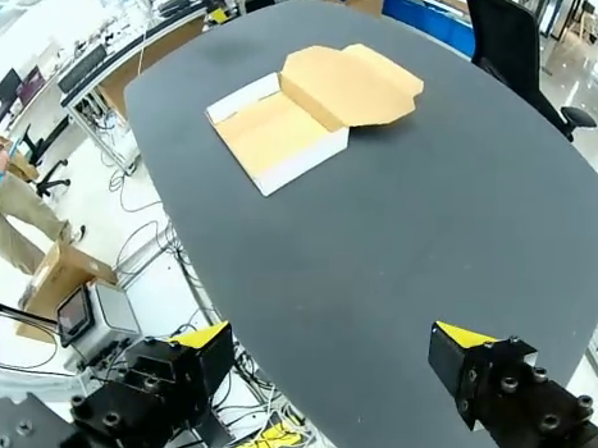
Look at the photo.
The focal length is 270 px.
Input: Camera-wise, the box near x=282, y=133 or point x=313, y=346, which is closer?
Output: Point x=313, y=346.
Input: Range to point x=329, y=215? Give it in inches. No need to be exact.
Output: 13 in.
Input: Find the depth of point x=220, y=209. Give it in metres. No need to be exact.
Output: 0.36 m.
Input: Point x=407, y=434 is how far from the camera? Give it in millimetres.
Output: 207 mm.
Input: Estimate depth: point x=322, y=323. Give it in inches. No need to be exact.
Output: 11 in.
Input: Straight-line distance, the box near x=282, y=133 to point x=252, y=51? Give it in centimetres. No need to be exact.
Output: 33 cm.
